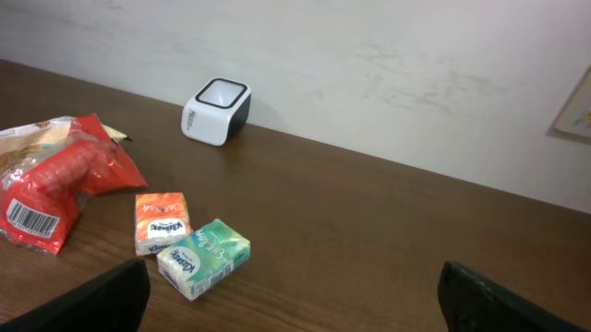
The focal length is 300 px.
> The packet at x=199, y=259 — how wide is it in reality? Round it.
Just about 0.05 m.
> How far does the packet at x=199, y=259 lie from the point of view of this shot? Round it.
Maybe 0.28 m.
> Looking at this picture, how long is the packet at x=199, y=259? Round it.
I'd say 0.07 m.
